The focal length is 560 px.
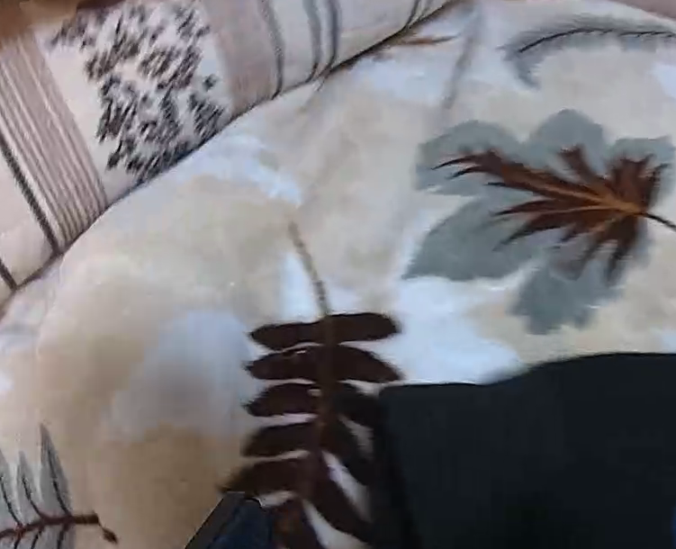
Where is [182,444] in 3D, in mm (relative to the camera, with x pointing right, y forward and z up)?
(-53, 171, -53)

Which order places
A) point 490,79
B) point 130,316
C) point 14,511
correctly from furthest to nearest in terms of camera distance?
point 490,79, point 130,316, point 14,511

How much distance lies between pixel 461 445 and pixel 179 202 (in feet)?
0.49

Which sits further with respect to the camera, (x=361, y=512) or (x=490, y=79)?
(x=490, y=79)

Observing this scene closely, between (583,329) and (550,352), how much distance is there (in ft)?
0.06

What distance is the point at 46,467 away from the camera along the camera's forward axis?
153 mm

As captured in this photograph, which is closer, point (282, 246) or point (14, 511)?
point (14, 511)

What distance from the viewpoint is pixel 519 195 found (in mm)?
247

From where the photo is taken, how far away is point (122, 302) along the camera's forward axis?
196 millimetres

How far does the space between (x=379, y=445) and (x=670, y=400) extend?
10.8 cm

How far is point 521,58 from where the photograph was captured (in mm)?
325

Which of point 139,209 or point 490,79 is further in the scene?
point 490,79

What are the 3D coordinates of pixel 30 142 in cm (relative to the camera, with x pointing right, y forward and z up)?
(-11.8, 18.3, 5.2)

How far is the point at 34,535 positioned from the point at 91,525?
0.02m

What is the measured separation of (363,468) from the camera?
0.17 meters

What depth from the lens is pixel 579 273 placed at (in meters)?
0.22

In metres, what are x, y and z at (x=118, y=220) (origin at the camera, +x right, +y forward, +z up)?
(-0.091, 0.217, 0.024)

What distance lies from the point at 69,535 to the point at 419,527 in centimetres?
11.1

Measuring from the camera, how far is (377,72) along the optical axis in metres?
0.30

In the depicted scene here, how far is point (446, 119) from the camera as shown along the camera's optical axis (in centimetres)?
27.9

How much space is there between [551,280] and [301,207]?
0.11 metres

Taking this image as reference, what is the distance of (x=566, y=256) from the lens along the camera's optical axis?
0.737ft

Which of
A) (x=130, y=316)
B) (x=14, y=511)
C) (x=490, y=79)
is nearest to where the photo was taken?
(x=14, y=511)
